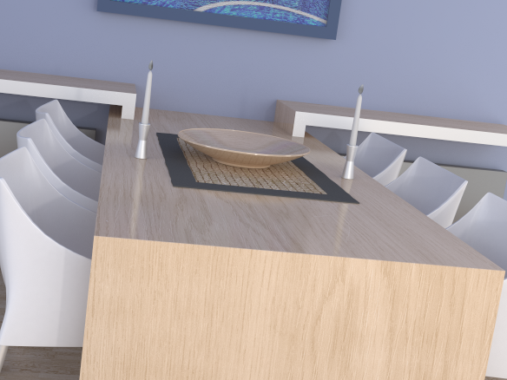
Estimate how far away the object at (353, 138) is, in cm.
279.7
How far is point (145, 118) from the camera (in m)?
2.682
